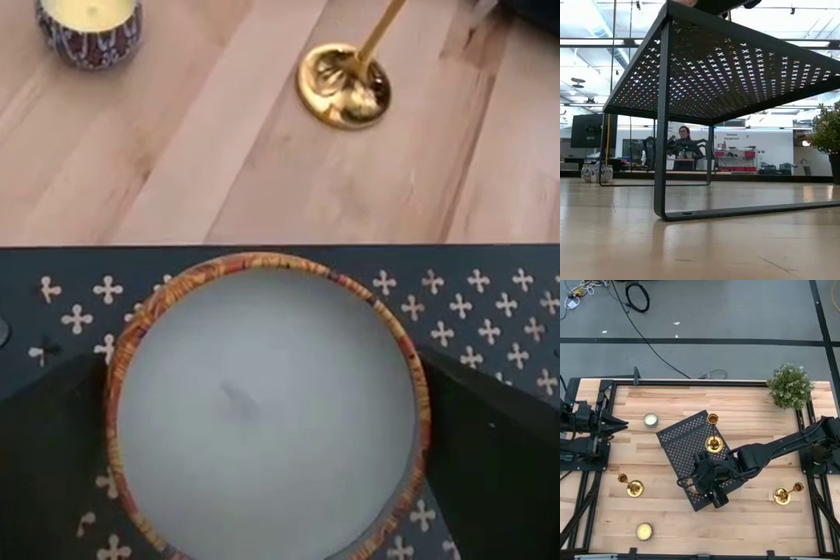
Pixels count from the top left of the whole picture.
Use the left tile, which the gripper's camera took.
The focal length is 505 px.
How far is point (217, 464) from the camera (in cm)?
9.1
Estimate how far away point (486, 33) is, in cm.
38.3
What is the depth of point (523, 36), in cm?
38.8
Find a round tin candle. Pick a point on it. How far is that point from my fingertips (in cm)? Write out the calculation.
Where the fingertips would meet: pixel (256, 369), depth ≈ 10.9 cm
Round tin candle: pixel (262, 396), depth ≈ 9.4 cm
Forward = object depth − fingertip depth = 9.4 − 10.9 = -1.5 cm
Right of the fingertips ≈ 0.0 cm
Down from the fingertips ≈ 0.2 cm
Distance = √(forward² + right² + down²) = √((-1.5)² + 0.0² + 0.2²) = 1.5 cm
